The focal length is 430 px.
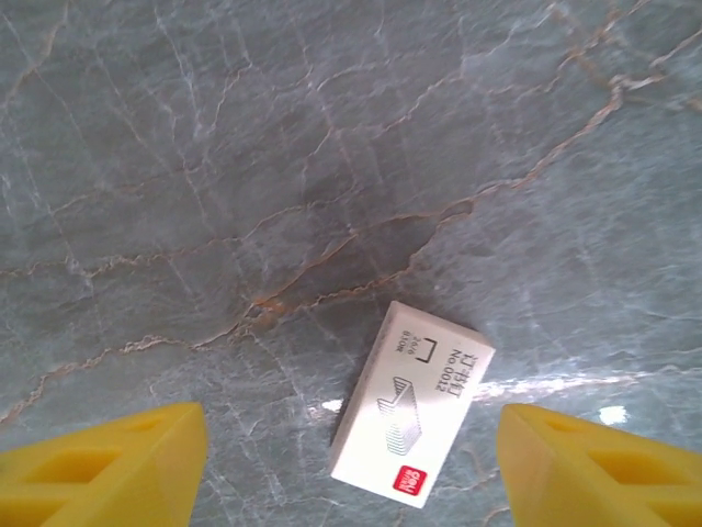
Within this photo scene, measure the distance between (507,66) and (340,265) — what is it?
7.7cm

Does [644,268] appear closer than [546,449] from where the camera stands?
No

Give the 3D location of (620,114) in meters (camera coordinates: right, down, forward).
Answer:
(0.082, -0.045, 0.128)

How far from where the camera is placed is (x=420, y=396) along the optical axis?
0.406 feet

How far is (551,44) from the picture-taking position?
12.5 cm

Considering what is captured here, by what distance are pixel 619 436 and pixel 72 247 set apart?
0.490 ft

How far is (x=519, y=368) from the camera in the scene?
138mm

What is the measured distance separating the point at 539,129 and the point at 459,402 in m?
0.084

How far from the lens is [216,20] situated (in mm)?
124

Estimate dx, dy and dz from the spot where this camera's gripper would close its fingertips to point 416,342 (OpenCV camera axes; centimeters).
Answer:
(1.9, -1.3, 2.9)

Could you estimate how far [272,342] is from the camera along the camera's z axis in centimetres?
13.7

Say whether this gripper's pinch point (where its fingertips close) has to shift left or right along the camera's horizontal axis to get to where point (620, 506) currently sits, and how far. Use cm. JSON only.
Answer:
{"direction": "right", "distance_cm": 3.5}

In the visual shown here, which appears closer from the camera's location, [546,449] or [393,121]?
[546,449]

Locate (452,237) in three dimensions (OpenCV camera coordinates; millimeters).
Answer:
(33, -8, 133)

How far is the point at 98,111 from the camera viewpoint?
0.128 metres

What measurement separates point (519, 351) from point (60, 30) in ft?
0.554

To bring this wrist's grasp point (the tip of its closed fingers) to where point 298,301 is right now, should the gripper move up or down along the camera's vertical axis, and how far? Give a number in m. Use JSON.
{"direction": "up", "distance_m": 0.023}

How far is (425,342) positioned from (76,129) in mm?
121

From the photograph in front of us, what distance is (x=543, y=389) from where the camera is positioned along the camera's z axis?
139 millimetres

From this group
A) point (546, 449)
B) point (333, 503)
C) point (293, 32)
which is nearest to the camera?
point (546, 449)

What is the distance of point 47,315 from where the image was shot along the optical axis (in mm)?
137

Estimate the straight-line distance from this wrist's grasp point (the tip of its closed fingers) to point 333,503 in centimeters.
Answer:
6.9

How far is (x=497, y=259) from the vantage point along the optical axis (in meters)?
0.134

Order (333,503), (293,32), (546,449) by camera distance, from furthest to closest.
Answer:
(333,503) → (293,32) → (546,449)

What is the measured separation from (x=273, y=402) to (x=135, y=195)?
0.078 m

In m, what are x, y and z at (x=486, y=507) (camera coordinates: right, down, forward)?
(0.048, 0.082, 0.145)
